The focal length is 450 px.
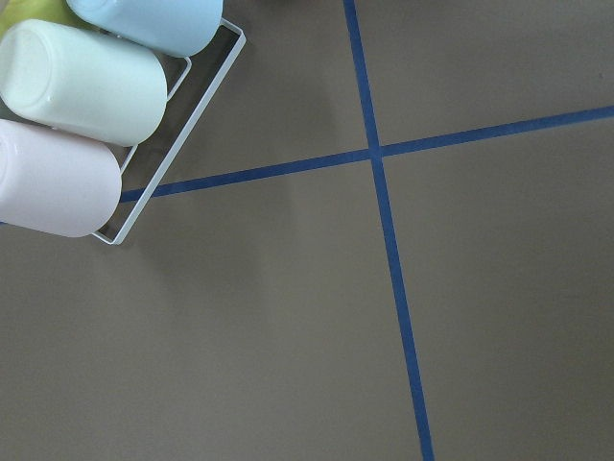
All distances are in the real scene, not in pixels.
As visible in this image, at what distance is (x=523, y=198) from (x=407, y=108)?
0.422 feet

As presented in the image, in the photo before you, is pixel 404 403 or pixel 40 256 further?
pixel 40 256

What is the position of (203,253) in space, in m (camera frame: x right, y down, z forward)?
(-0.094, 0.018, 0.406)

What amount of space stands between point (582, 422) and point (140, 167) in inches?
17.67

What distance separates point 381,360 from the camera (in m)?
0.392

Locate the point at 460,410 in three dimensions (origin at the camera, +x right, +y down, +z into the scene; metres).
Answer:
(0.133, 0.153, 0.385)

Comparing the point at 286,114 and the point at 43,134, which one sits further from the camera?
the point at 286,114

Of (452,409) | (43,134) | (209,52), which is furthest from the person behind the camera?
(209,52)

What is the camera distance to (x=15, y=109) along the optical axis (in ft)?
0.883

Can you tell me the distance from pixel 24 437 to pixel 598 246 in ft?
1.780

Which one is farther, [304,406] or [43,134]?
[304,406]

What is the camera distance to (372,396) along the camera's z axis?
15.38 inches

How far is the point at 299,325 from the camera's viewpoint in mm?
398

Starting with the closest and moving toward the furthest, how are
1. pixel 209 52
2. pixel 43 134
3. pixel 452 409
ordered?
pixel 43 134 < pixel 452 409 < pixel 209 52

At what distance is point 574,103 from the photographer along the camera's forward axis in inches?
15.35

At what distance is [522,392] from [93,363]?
382 mm

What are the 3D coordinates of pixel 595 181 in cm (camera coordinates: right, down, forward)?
(25.0, -4.4, 38.6)

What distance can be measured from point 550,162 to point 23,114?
0.402 metres

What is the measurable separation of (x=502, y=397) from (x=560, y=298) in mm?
99

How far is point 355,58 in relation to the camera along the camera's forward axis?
405mm

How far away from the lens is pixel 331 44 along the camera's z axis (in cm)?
40.6

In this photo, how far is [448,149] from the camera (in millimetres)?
396

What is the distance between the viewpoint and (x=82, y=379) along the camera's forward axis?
1.339 feet
